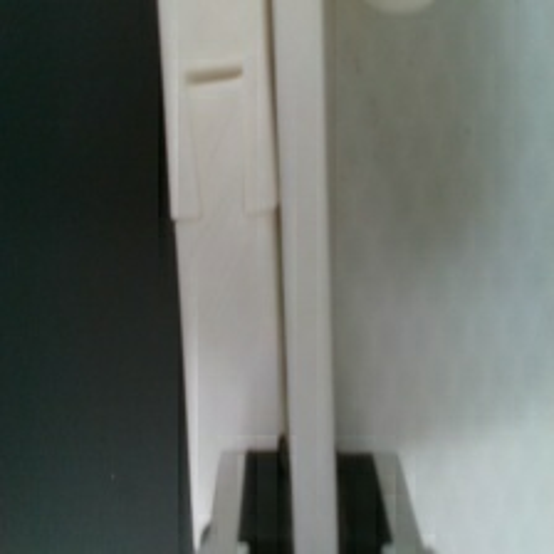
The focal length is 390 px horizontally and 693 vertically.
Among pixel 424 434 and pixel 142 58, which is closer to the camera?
pixel 424 434

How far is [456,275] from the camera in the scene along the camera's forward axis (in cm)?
8.1

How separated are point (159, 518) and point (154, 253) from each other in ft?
0.15

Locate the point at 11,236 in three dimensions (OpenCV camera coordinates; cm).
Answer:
(-8.2, -0.6, 11.9)

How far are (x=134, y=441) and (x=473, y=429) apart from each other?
0.09 meters

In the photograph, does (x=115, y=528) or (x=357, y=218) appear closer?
(x=357, y=218)

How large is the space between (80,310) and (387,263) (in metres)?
0.09

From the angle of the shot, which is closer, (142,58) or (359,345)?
(359,345)

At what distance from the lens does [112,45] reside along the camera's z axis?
0.11m

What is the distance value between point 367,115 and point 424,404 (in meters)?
0.04

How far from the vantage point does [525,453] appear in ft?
0.27

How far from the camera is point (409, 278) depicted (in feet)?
0.27

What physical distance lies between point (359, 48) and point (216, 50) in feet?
0.09

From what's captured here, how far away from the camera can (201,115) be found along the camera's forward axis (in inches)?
3.16

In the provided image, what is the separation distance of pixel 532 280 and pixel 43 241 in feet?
0.42

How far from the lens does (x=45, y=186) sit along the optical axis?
0.379 feet

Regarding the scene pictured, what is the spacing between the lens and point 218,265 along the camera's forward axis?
0.08m

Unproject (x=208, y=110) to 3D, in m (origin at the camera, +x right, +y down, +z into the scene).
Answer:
(-0.015, -0.019, 0.080)

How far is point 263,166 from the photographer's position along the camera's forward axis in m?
0.08

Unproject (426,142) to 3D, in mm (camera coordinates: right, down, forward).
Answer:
(29, -15, 79)

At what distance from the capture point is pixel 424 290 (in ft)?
0.27
